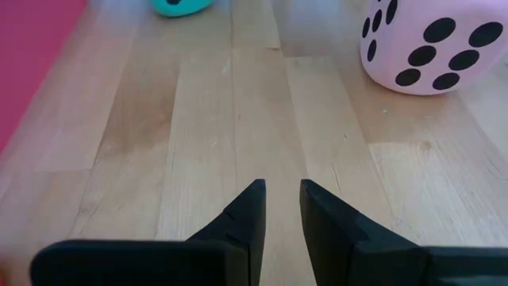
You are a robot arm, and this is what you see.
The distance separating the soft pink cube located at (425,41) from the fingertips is 14.6 centimetres.
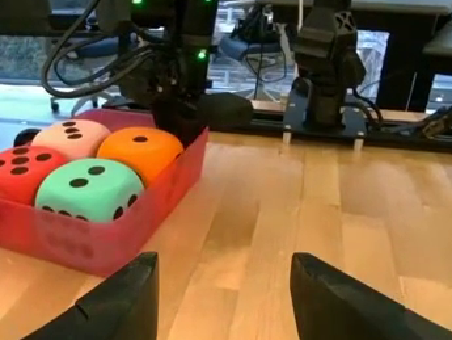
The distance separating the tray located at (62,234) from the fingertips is 29.7 centimetres.
